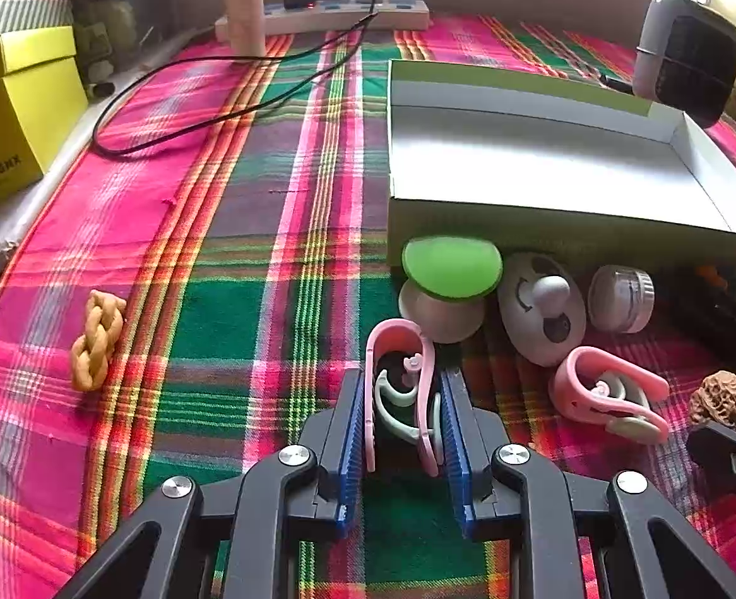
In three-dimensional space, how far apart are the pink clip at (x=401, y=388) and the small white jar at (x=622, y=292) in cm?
9.0 centimetres
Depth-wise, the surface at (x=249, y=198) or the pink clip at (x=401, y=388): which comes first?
the pink clip at (x=401, y=388)
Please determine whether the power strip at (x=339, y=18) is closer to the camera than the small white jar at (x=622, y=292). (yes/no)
no
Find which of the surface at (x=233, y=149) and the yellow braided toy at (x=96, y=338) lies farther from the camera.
the surface at (x=233, y=149)
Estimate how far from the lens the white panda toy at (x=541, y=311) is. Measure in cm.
12.4 centimetres
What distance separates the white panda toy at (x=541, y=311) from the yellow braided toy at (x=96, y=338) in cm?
16.8 centimetres
